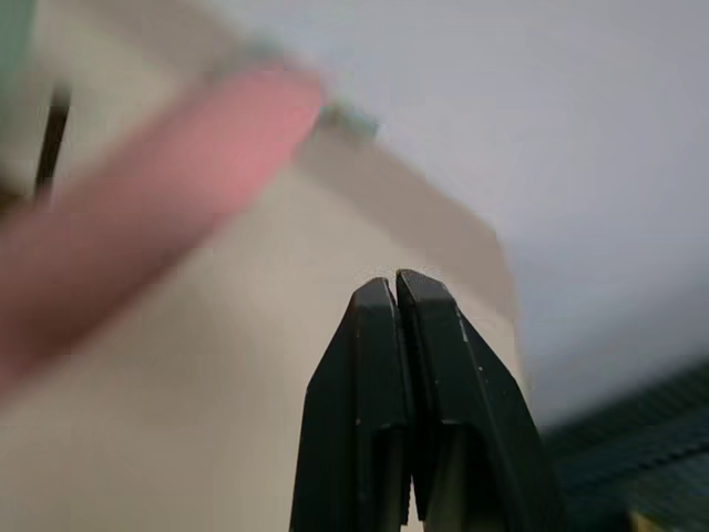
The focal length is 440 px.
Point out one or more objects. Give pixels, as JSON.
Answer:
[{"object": "blurred pink plate", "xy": [167, 212]}]

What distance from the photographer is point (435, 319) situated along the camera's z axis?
0.072 metres

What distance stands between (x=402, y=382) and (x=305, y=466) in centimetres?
1.8

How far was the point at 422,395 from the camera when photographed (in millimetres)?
67

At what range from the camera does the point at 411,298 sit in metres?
0.078

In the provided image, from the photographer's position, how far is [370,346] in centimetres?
6.9

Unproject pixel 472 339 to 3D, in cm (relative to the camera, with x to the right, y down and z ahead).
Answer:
(2.0, 1.2, 7.2)

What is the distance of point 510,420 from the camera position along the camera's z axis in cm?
6.2

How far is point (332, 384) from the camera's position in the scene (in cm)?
6.7

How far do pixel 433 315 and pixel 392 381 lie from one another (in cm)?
1.5

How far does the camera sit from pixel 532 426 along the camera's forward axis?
2.45 inches

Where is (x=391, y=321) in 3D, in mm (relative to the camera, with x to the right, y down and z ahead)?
(7, 9, 74)

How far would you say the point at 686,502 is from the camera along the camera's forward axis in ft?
2.701
